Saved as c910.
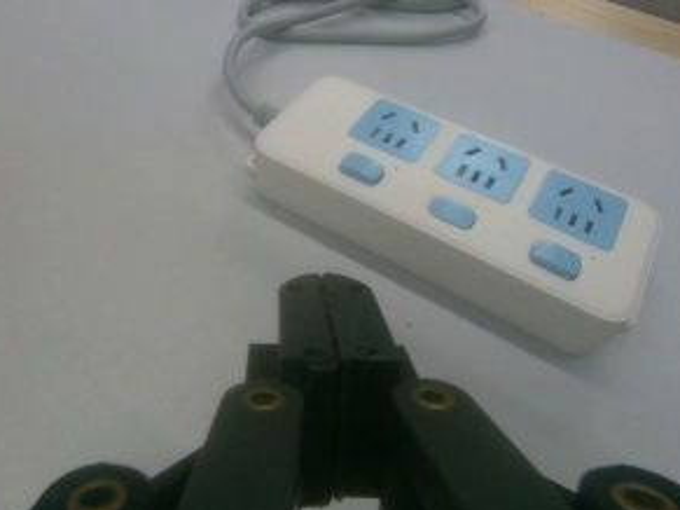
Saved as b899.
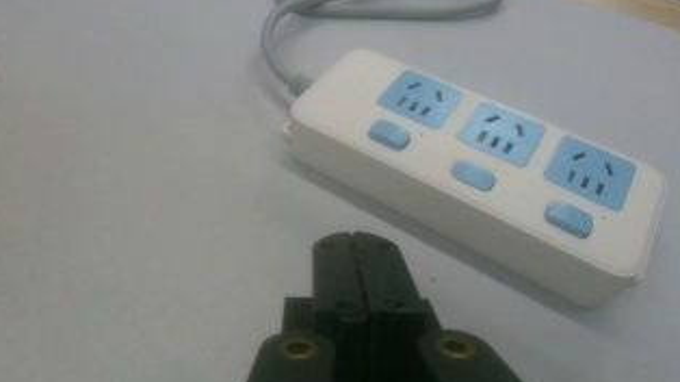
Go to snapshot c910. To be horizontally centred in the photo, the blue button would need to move left.
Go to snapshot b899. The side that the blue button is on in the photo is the right.
